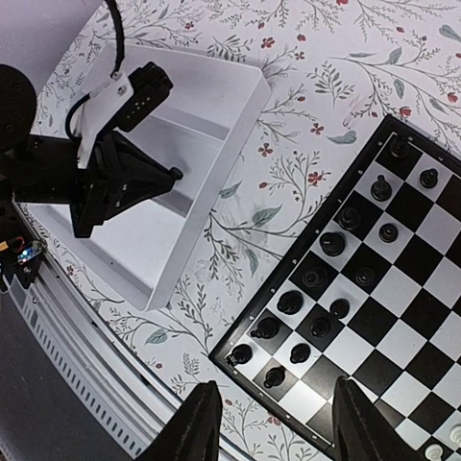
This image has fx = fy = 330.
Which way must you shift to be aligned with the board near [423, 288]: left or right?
My answer: right.
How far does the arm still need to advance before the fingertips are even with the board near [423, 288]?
137 millimetres or so.
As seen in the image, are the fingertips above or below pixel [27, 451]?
The fingertips appear above pixel [27, 451] in the image.
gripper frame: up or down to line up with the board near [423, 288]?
Go down.
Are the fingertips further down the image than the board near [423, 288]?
Yes.
